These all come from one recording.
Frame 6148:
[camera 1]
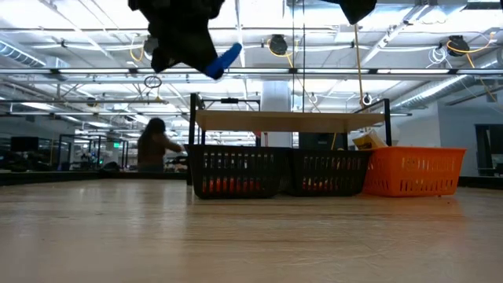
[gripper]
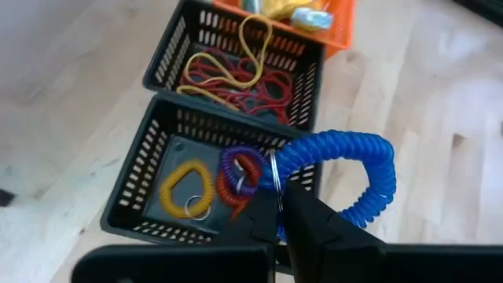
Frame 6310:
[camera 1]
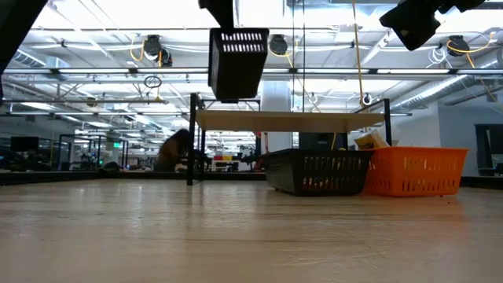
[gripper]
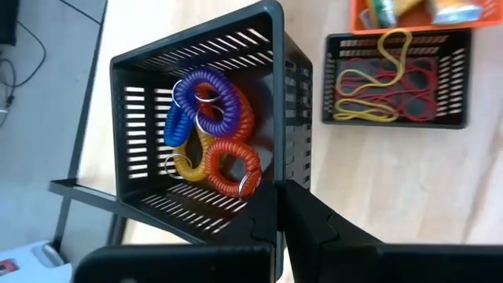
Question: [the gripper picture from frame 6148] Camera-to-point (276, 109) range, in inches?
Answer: 11.2 in

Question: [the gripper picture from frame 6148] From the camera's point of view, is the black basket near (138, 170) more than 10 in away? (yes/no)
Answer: No

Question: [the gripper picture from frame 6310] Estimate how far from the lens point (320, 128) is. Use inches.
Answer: 14.4 in

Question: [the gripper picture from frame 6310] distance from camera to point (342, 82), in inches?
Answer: 13.9 in

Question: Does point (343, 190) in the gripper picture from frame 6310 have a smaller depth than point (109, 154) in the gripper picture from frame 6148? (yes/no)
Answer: No

